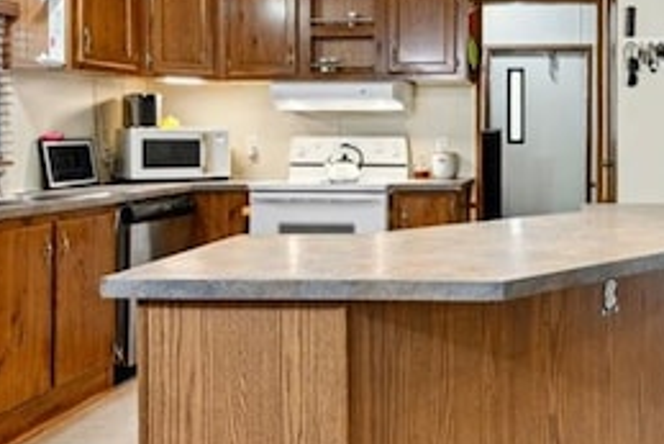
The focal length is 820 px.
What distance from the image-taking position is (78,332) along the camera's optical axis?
398cm

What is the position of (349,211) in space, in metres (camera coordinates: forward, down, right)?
(4.97, -0.07, 0.13)

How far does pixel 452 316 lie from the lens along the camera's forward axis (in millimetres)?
1680

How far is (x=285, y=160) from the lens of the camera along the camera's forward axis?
5735 mm

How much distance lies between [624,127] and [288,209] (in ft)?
6.72

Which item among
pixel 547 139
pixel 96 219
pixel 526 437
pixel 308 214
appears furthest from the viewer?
pixel 547 139

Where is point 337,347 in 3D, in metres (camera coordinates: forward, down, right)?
(1.57, 0.23, 0.02)

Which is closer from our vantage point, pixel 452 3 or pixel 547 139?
pixel 452 3

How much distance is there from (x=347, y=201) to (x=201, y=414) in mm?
3396

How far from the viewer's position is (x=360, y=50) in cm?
531

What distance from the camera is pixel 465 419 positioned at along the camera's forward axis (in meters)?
1.73

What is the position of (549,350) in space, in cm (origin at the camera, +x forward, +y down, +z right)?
(183, 29, 50)

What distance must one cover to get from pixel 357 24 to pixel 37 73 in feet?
5.97

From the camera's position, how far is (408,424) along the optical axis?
1662mm

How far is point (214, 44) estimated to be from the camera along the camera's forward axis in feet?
17.7

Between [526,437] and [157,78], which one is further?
[157,78]

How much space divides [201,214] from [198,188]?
168mm

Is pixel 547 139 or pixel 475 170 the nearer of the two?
pixel 475 170

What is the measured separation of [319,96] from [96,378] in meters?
2.11

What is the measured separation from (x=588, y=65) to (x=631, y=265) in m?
4.23

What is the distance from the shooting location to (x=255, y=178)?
5803mm

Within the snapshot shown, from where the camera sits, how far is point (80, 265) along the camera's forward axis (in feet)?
12.9

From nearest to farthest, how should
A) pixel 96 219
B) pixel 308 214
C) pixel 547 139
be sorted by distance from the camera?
pixel 96 219, pixel 308 214, pixel 547 139
